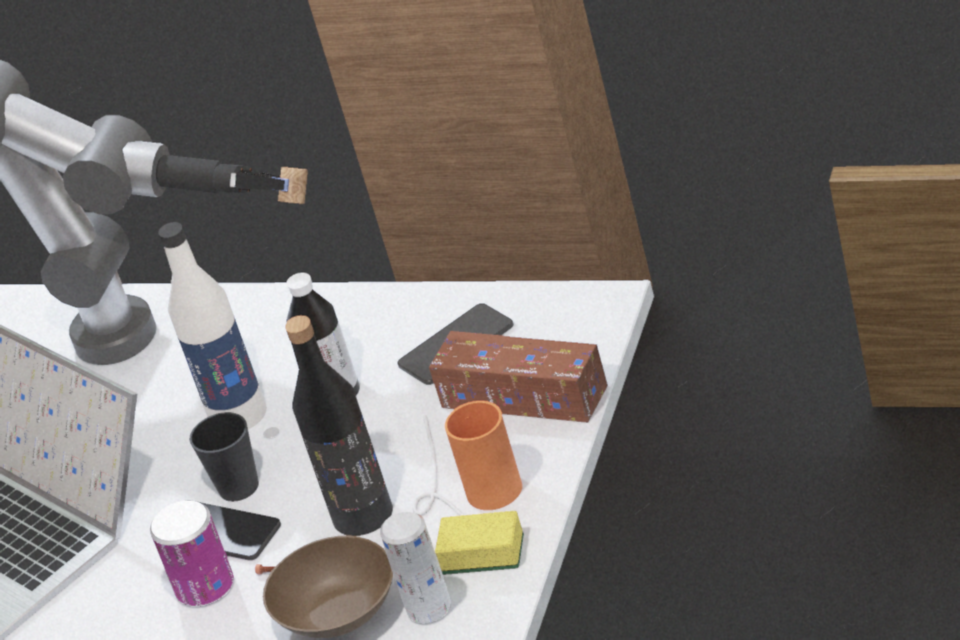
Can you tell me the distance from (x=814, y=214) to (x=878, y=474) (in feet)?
2.35

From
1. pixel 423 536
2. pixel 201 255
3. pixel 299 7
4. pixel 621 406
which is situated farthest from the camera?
pixel 299 7

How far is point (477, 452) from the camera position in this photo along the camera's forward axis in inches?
135.98

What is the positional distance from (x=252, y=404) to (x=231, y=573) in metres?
0.29

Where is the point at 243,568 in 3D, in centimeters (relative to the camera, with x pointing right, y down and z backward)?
(-28.3, 29.8, -353.2)

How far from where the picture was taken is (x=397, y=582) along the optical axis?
11.012ft

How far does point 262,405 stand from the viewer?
3744mm

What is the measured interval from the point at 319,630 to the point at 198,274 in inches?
20.32

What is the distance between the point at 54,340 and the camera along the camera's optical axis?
3.98 meters

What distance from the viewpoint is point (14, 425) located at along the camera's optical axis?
372.9 centimetres

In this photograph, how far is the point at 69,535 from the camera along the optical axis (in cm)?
363.3

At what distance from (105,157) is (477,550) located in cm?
71.4

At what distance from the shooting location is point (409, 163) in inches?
193.43

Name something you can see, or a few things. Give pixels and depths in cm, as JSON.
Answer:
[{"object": "cylinder", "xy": [294, 185], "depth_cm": 365.9}, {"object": "bottle", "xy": [336, 438], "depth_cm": 343.5}]

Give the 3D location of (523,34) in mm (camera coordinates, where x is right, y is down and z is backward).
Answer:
(69, -453, -4672)

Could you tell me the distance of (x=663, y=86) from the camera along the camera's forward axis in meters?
5.72

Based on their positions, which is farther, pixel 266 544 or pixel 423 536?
pixel 266 544

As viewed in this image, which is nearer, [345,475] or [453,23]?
[345,475]
